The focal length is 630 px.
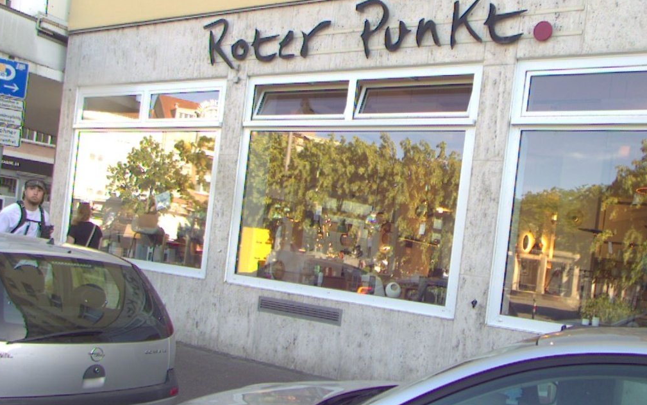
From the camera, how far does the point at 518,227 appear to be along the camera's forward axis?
635 centimetres

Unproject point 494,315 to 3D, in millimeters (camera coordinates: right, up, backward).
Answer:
(1738, -1092, -6215)

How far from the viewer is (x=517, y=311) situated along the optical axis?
23.2 feet

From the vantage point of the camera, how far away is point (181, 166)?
51.7ft

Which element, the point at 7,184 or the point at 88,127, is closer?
the point at 88,127

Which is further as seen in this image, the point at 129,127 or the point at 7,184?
the point at 7,184

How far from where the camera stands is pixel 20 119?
8063 millimetres

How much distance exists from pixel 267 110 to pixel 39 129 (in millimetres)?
10208

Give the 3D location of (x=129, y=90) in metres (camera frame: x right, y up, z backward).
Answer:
(-2.86, 1.57, -9.93)

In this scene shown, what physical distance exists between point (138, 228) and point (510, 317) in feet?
19.4

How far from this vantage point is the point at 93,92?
10428mm

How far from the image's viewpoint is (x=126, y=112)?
11474mm

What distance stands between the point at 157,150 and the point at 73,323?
27.7 feet

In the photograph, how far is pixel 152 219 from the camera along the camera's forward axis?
9977 mm

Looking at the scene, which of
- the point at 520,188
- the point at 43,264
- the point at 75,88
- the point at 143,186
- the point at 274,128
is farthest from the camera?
the point at 143,186

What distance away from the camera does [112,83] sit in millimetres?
10164

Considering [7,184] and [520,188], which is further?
[7,184]

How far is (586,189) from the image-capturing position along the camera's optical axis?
1102cm

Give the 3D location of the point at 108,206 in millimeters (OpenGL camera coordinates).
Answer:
(-3634, -97, -11191)

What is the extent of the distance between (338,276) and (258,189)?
8.47 feet

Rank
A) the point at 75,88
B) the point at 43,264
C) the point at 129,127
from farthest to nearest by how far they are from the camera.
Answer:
1. the point at 75,88
2. the point at 129,127
3. the point at 43,264

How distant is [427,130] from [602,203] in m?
5.68

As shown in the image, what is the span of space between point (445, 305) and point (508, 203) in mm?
1296
